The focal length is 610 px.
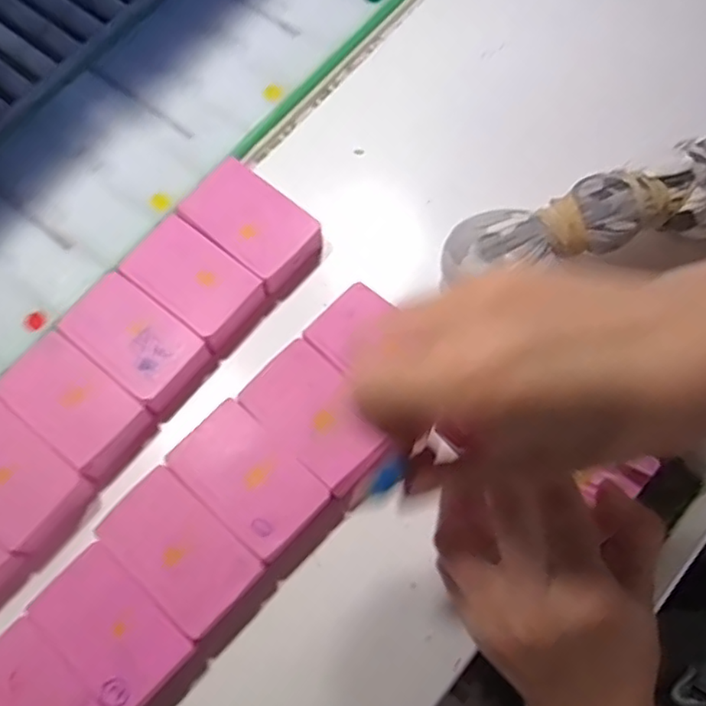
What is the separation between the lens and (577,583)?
0.738 feet

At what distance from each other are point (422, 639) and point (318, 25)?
14.05 inches

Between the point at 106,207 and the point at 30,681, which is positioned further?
the point at 106,207

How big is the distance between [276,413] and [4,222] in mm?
199

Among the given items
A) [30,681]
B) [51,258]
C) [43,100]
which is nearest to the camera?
[30,681]

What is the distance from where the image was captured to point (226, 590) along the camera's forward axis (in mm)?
260

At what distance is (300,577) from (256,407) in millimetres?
83

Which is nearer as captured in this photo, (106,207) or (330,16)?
(106,207)

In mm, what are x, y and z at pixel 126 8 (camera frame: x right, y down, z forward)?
(-149, -221, 416)

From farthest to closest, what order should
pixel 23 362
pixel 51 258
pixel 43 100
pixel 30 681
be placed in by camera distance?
pixel 43 100, pixel 51 258, pixel 23 362, pixel 30 681

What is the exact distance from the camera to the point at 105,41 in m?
0.403

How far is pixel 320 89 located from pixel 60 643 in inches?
13.24

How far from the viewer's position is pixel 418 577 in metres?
0.279

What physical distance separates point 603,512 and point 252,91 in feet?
0.985

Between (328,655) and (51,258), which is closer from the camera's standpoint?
(328,655)

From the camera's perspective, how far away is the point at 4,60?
40.4 cm

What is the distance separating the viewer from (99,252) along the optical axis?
338mm

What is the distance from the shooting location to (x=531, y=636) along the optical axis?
0.746ft

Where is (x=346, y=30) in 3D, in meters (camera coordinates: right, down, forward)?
(-0.006, -0.196, 0.401)

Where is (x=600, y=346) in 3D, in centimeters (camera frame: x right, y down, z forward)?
(6.7, -0.1, 17.3)

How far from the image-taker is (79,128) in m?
0.370

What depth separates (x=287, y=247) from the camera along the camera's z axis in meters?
0.328

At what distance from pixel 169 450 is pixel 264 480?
5.0 centimetres
